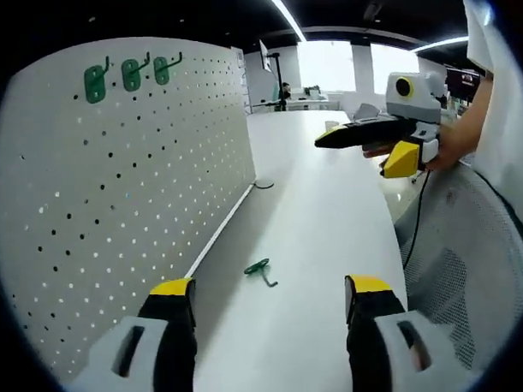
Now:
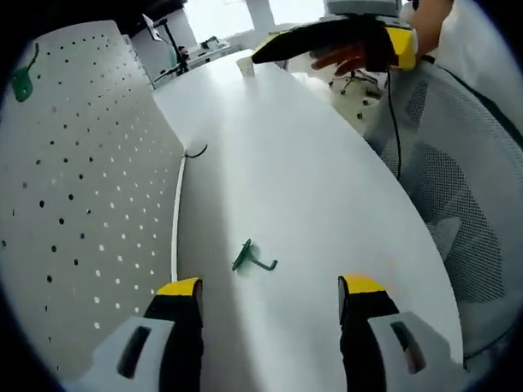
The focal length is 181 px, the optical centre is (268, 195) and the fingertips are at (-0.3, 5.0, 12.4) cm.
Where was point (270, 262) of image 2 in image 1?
[273, 281]
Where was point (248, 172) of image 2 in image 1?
[293, 216]
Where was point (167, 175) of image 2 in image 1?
[229, 196]
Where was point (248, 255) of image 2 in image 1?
[260, 269]
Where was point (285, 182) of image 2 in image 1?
[315, 234]
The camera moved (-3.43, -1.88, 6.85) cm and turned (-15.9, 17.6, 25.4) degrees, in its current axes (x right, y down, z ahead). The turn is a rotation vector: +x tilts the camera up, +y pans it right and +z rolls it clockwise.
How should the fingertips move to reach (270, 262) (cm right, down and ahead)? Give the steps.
In image 1: (273, 281)
Lens distortion: too large to triangulate
Depth ≈ 20.5 cm
Right of the camera ≈ 0.3 cm
Down from the camera ≈ 7.9 cm
From the fingertips = (right, down, depth) - fingertips = (0.3, 7.9, 20.5) - (-0.3, 5.0, 12.4) = (0.6, 2.9, 8.1) cm
Between the fingers? no
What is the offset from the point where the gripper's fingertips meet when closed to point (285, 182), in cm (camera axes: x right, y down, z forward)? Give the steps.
In image 1: (315, 234)
Lens distortion: too large to triangulate
Depth ≈ 26.9 cm
Right of the camera = (x - centre x) * depth / focal length = (285 - 268) * 26.9 / 181 = 2.5 cm
Down from the camera = (y - centre y) * depth / focal length = (182 - 195) * 26.9 / 181 = -1.9 cm
From the fingertips = (right, down, depth) - fingertips = (2.5, -1.9, 26.9) - (-0.3, 5.0, 12.4) = (2.8, -6.9, 14.5) cm
Between the fingers? no
